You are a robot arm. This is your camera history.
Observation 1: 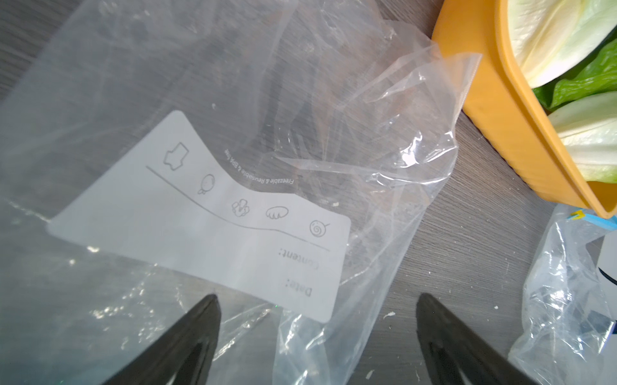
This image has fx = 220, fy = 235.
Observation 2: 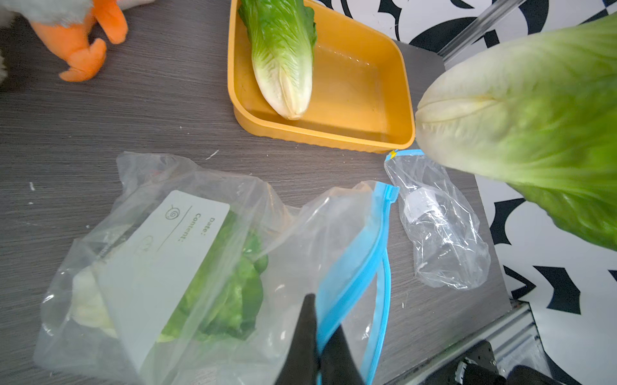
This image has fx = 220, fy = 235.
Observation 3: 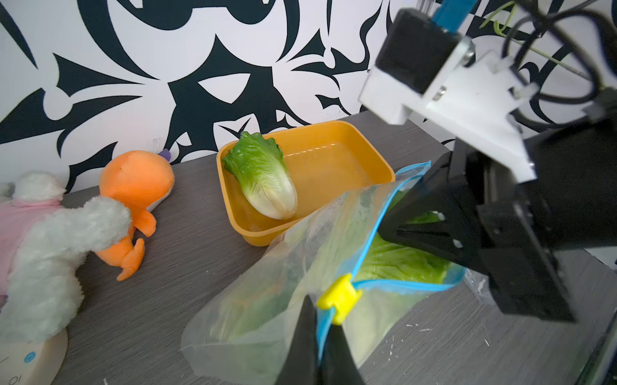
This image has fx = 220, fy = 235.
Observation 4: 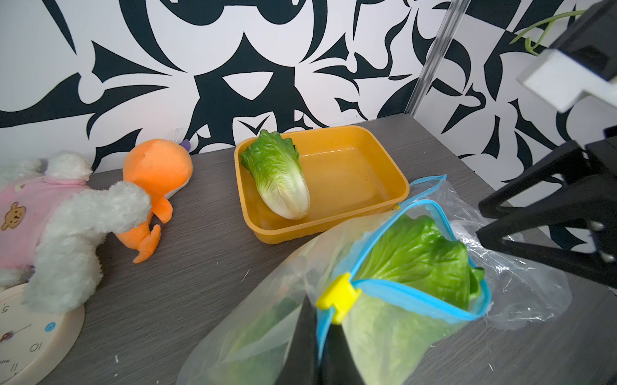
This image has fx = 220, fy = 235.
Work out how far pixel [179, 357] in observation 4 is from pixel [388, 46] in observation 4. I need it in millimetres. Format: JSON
{"answer_mm": 788}

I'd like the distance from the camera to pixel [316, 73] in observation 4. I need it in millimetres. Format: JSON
{"answer_mm": 571}

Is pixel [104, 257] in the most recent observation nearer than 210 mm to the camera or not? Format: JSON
{"answer": false}

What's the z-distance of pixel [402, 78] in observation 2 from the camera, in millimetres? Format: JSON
{"answer_mm": 442}

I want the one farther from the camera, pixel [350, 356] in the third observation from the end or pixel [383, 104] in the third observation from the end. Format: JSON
{"answer": "pixel [383, 104] in the third observation from the end"}

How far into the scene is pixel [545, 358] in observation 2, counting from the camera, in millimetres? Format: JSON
{"answer_mm": 544}

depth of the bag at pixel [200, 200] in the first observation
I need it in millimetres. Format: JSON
{"answer_mm": 141}

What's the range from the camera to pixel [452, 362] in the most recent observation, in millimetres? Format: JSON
{"answer_mm": 336}

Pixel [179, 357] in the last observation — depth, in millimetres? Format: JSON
{"answer_mm": 301}

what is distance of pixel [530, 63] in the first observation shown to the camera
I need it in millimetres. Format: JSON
{"answer_mm": 192}

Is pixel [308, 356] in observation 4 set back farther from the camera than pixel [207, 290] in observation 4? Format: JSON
{"answer": false}

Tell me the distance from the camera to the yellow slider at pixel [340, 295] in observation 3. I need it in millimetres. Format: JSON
{"answer_mm": 76}

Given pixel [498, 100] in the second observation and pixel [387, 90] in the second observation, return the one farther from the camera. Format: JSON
{"answer": "pixel [387, 90] in the second observation"}

